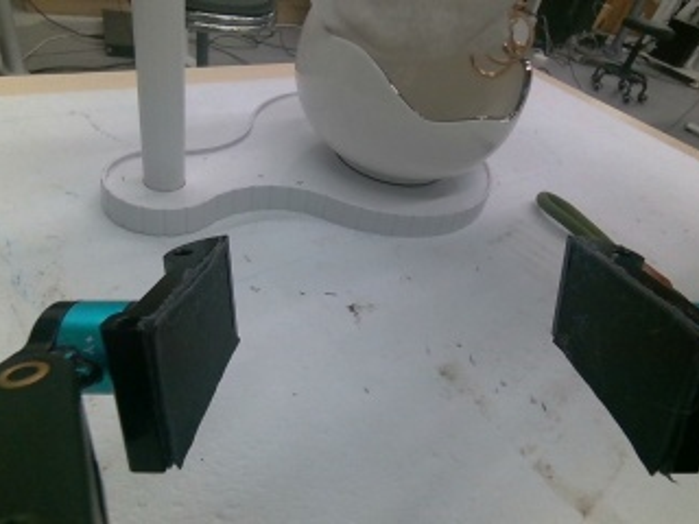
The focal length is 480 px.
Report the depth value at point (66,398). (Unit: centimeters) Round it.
6 cm.
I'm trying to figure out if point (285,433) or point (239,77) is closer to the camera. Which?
Point (285,433).
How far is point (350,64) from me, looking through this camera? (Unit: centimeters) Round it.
23 cm.
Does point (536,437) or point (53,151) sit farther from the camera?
Point (53,151).
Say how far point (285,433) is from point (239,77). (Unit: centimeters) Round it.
32 cm.
